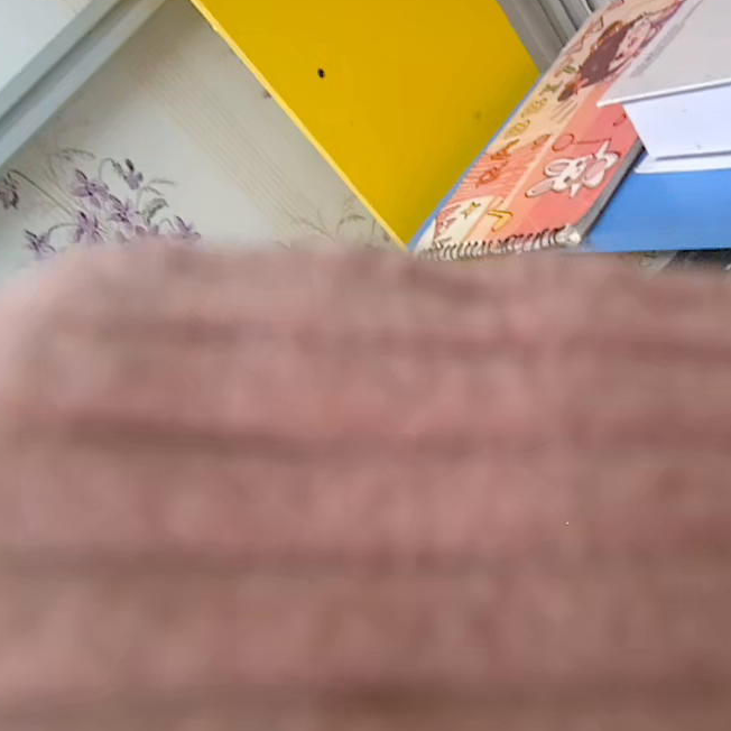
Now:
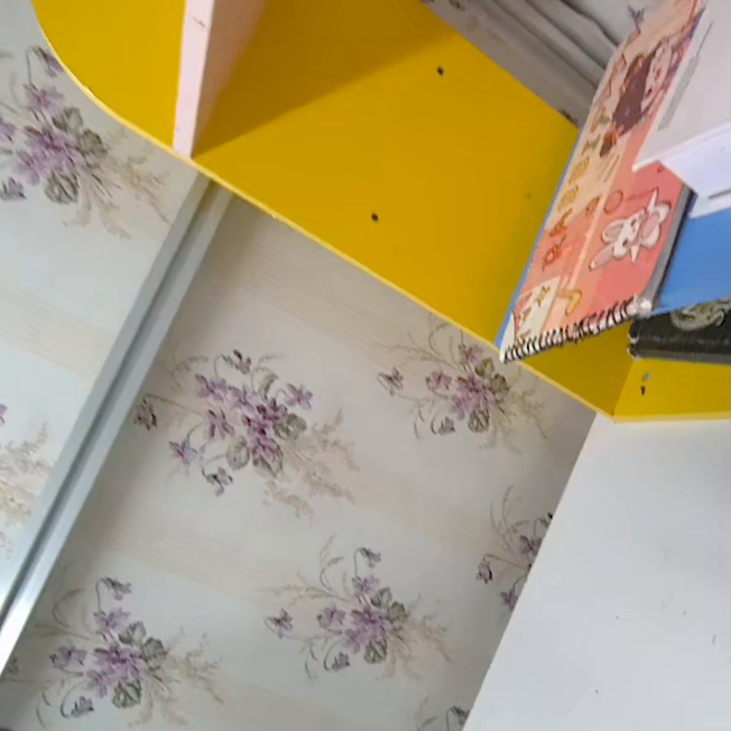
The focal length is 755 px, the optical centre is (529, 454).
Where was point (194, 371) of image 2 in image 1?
[75, 165]
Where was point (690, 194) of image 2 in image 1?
[641, 150]
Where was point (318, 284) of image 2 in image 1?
[239, 127]
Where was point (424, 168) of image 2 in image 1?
[384, 47]
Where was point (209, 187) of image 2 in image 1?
out of view
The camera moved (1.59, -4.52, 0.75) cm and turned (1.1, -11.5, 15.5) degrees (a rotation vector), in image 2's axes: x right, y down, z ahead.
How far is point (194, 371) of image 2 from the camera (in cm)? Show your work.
Same point in image 1: (75, 165)
Lens distortion: small, but non-square pixels can throw off triangulation
Depth by eye ≈ 64.7 cm
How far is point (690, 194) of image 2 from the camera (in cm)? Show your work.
Same point in image 1: (641, 150)
Lens distortion: small, but non-square pixels can throw off triangulation
Depth by eye ≈ 43.7 cm
